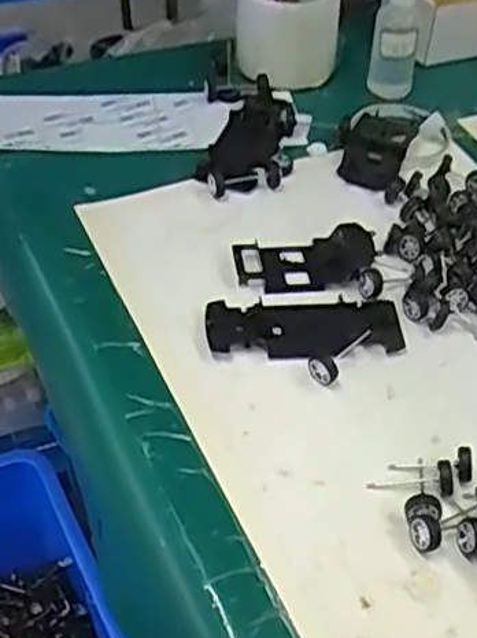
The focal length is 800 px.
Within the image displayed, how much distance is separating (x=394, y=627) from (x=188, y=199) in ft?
1.192

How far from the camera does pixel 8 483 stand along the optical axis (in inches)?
39.35

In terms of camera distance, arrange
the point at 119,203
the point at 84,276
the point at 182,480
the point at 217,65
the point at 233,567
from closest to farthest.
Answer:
the point at 233,567 < the point at 182,480 < the point at 84,276 < the point at 119,203 < the point at 217,65

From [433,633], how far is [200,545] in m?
0.127

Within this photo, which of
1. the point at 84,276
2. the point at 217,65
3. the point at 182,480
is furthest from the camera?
the point at 217,65

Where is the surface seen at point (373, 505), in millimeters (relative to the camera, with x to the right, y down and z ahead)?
(74, 103, 431)

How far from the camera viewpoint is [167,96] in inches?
28.21

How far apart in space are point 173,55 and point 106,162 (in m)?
0.148

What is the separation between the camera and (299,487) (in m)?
0.440

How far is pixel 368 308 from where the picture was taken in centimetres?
53.4

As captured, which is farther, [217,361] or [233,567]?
[217,361]

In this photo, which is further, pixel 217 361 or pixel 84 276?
pixel 84 276

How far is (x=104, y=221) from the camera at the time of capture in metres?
0.608

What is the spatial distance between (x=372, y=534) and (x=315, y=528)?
0.100 feet

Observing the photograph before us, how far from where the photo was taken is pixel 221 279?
0.551 m

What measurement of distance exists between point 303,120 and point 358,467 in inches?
13.80

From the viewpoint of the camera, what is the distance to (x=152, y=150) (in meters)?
0.672

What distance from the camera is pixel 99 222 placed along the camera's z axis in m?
0.608

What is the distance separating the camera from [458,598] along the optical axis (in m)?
0.389

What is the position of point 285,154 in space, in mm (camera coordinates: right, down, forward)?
(39, -127, 669)

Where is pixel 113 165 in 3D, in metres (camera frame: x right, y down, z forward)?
(-0.094, -0.113, 0.653)

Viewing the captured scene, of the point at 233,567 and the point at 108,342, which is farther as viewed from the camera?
the point at 108,342

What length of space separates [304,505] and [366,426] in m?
0.067
